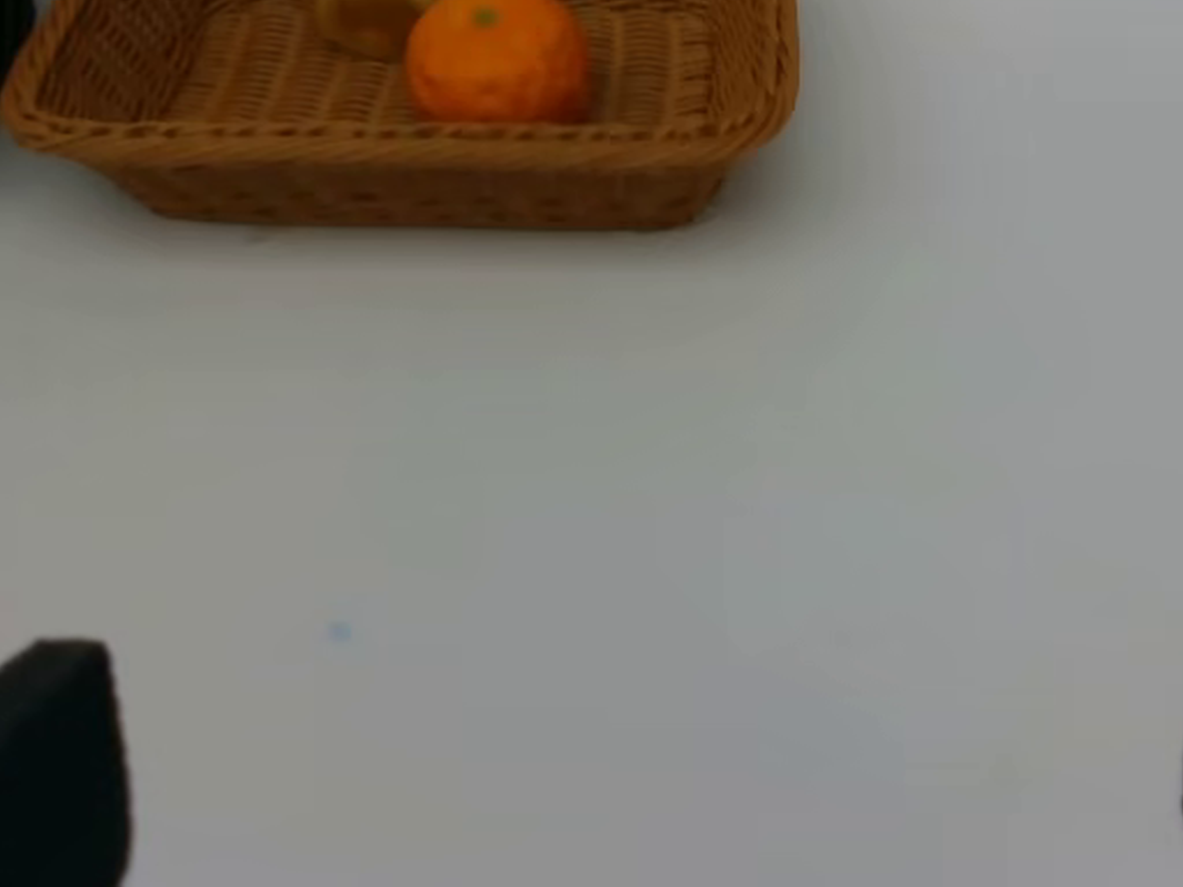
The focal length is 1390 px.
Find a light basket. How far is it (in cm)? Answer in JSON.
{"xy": [405, 195], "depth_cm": 52.3}
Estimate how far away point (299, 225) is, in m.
0.554
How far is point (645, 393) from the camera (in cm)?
48.7
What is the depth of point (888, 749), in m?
0.391
